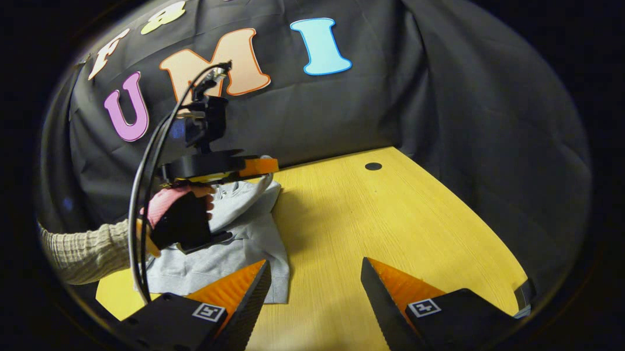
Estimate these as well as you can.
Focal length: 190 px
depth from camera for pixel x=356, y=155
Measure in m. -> Roughly 0.681 metres.
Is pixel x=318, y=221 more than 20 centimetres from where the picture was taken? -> Yes.
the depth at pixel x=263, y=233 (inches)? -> Roughly 14.5 inches.
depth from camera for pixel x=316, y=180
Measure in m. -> Roughly 0.566 metres.
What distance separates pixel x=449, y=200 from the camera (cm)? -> Roughly 36.0 centimetres.
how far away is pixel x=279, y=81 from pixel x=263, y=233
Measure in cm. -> Roughly 53.8 centimetres.
